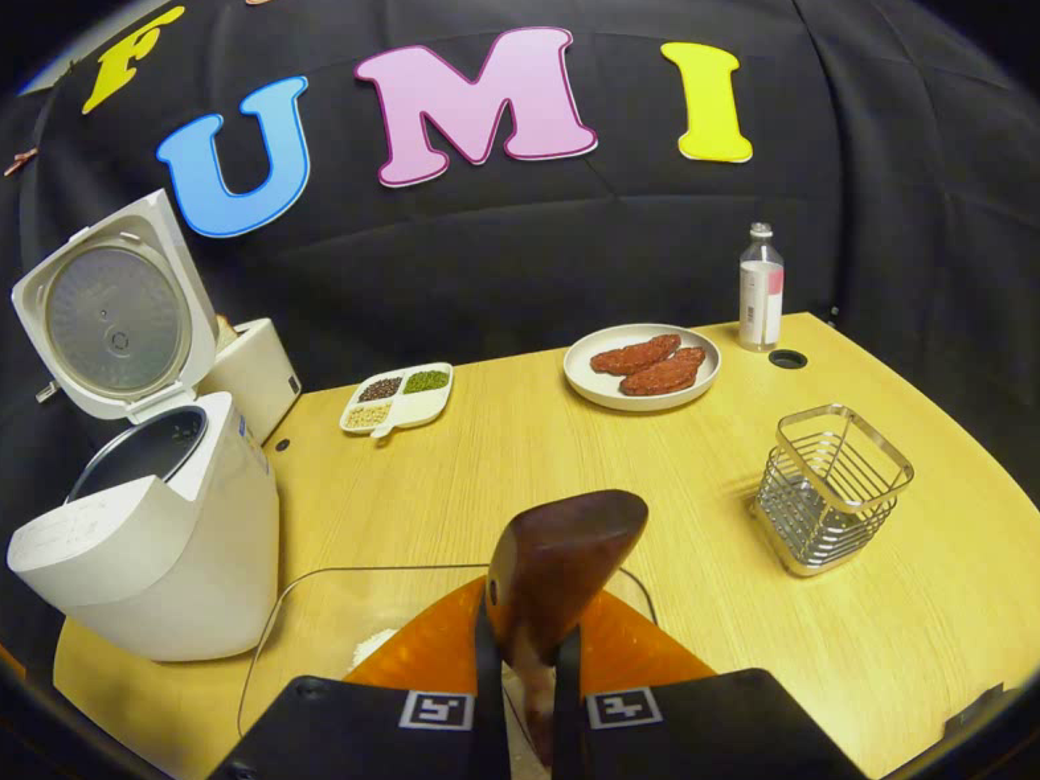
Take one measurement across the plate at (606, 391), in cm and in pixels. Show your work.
True size ≈ 20.4 cm
Opposite edges: (564, 368), (717, 368)
Size in the image = 717 − 564 = 153 px
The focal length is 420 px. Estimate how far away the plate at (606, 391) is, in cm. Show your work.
Depth = focal length × true size / size in the image = 420 × 20.4 / 153 = 56.0 cm
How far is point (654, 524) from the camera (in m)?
0.323
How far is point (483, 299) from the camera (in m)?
0.712
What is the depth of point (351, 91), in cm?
46.9
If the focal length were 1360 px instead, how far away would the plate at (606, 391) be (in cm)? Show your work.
Depth = focal length × true size / size in the image = 1360 × 20.4 / 153 = 181.3 cm
